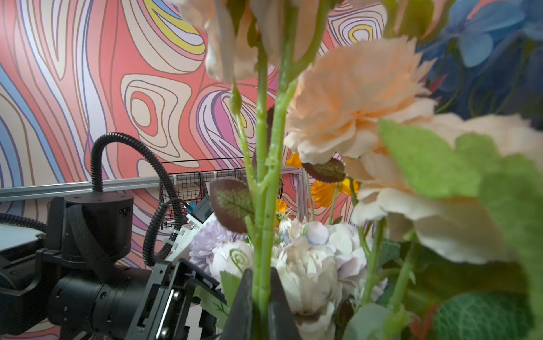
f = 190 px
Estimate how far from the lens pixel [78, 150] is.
approx. 529 millimetres
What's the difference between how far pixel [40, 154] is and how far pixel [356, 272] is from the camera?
approx. 365 millimetres
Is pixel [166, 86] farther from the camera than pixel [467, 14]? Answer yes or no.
yes
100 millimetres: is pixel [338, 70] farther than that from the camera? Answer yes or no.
no
